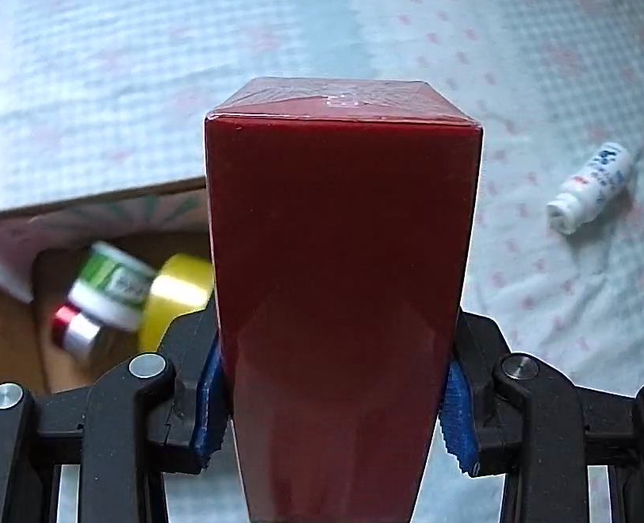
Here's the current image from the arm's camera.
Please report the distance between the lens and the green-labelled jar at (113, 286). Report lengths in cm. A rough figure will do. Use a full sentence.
The z-distance from the camera to the green-labelled jar at (113, 286) is 37 centimetres.
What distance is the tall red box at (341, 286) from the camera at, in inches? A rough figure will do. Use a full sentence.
From the lens, the tall red box at (341, 286) is about 3 inches away.
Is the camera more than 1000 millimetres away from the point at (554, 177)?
no
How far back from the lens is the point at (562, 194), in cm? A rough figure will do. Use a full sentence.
The point at (562, 194) has a depth from the camera of 43 centimetres.
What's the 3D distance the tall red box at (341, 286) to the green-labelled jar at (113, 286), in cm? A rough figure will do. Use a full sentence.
The vector from the tall red box at (341, 286) to the green-labelled jar at (113, 286) has a length of 33 centimetres.
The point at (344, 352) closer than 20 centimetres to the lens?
yes
